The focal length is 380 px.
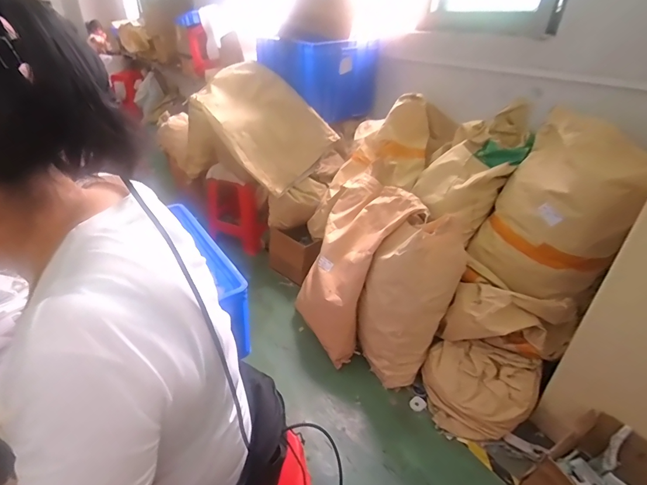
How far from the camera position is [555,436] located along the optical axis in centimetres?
124.8

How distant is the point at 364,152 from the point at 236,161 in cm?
57.4

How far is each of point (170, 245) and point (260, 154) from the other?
4.728 ft

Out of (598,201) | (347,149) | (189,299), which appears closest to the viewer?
(189,299)

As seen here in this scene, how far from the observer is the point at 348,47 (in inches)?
64.71

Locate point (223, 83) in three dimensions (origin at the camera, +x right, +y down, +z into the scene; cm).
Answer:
(-46.8, -73.5, 169.4)

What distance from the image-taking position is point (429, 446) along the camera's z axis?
4.084ft

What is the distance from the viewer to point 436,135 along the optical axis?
1.77 meters

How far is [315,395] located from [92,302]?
1183mm

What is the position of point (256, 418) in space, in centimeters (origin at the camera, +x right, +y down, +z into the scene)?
(-10.7, 27.6, 58.3)

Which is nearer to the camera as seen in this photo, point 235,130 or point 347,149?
point 235,130

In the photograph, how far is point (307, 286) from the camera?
155.5 centimetres

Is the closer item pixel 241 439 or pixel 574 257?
pixel 241 439

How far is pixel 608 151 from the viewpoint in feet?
3.41

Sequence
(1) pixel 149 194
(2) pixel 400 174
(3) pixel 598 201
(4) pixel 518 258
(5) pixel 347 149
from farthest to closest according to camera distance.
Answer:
(5) pixel 347 149
(2) pixel 400 174
(4) pixel 518 258
(3) pixel 598 201
(1) pixel 149 194

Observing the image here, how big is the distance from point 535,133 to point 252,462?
4.233 ft

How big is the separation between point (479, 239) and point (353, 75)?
0.94m

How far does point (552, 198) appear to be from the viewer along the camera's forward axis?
3.857ft

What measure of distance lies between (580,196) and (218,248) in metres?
1.00

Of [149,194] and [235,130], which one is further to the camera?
[235,130]

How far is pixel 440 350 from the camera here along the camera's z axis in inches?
54.30

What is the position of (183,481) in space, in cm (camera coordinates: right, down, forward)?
(-17.2, 29.3, 44.3)

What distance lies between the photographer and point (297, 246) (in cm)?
177.0
